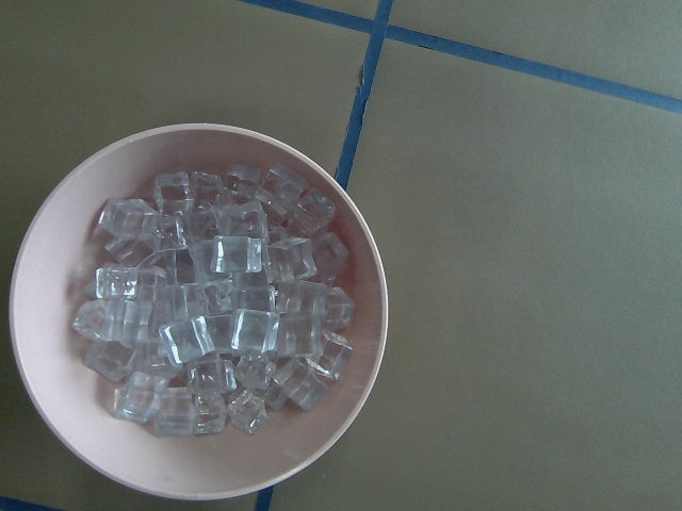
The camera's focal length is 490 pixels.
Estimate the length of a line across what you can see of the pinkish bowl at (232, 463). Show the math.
Real span ≈ 20.1 cm
Edges: (10, 311), (387, 311)
Span in pixels = 387 - 10 = 377 px
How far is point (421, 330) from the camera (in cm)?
36.4
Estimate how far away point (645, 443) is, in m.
0.369
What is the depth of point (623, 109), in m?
0.368
